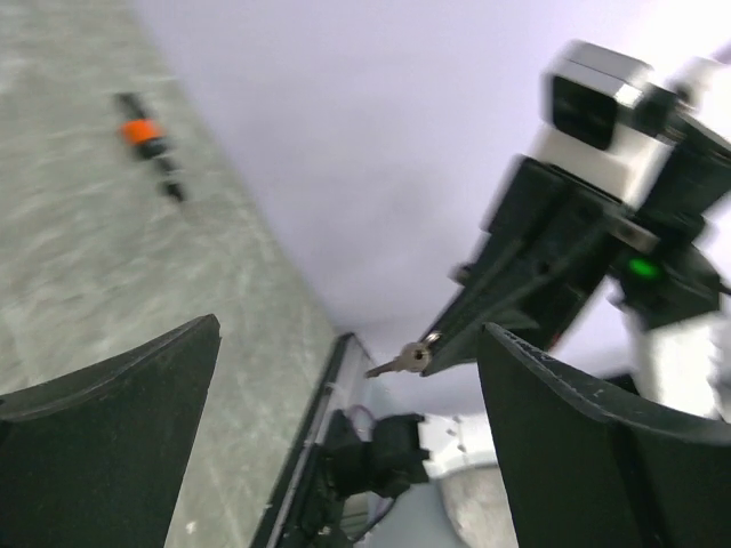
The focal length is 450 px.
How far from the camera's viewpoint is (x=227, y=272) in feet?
1.958

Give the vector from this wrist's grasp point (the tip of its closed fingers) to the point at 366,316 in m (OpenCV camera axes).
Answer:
(0.010, 0.057, 0.684)

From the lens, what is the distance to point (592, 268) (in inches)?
9.59

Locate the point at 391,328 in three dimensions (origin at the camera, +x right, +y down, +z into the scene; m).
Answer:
(0.051, 0.096, 0.835)

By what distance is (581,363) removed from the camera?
0.803m

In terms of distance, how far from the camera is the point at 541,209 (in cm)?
22.7

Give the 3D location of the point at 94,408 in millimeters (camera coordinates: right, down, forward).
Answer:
(-50, 24, 82)

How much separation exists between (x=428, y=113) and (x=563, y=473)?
2.113 ft

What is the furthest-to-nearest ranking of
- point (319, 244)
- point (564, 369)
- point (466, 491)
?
point (466, 491), point (319, 244), point (564, 369)

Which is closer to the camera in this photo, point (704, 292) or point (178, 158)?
point (704, 292)

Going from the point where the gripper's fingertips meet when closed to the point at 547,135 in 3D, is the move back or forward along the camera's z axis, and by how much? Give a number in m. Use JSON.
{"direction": "forward", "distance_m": 0.090}

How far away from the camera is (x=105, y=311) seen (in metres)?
0.411

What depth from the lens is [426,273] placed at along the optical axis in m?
0.775

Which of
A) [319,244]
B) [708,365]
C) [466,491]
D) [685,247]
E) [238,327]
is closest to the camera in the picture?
[685,247]

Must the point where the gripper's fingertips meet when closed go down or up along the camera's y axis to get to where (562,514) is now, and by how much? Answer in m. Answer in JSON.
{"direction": "down", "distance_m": 0.028}

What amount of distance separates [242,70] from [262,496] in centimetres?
59.2

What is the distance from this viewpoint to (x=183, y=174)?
0.595 meters

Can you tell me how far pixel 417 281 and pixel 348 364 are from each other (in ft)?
0.624

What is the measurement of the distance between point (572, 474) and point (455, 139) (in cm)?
64.7

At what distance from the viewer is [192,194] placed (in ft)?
1.954

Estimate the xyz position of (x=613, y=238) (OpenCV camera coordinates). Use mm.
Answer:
(130, -20, 231)

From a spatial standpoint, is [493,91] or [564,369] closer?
[564,369]

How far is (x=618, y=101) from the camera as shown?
7.55 inches

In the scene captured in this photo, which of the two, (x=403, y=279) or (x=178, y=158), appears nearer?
(x=178, y=158)

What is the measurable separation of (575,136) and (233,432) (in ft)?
1.444

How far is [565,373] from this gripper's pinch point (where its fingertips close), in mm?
72

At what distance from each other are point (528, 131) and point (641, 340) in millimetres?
378
